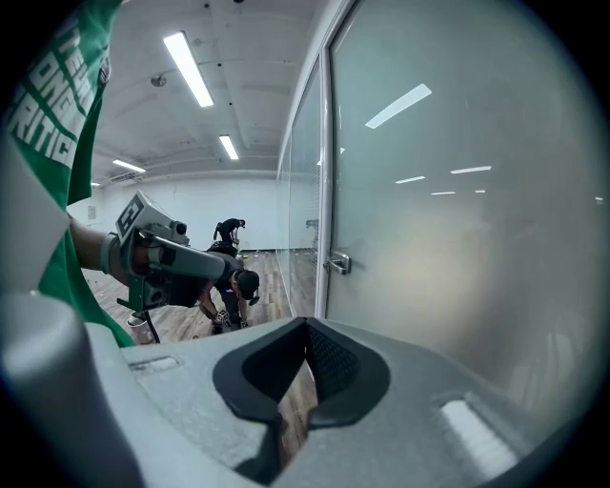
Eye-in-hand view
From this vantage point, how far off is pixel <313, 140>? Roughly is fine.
3ft
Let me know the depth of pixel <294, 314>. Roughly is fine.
5ft
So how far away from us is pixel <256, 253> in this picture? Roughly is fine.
16ft
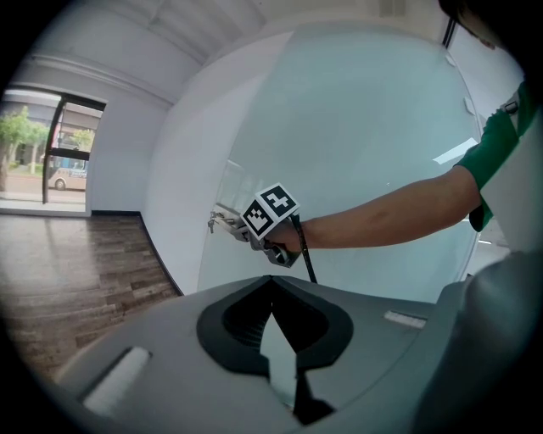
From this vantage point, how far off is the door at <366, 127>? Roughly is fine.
1ft
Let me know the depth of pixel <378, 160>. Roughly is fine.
1ft
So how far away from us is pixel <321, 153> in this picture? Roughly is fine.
1ft
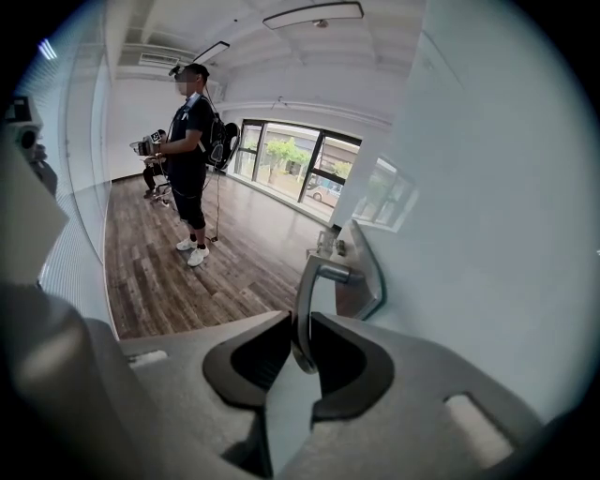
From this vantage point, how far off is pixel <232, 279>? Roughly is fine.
4ft
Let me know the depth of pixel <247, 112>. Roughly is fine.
10ft
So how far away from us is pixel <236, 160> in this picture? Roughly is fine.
12ft
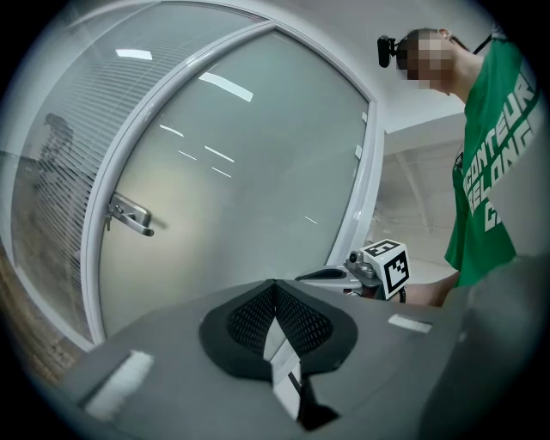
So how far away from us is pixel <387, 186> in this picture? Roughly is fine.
9ft
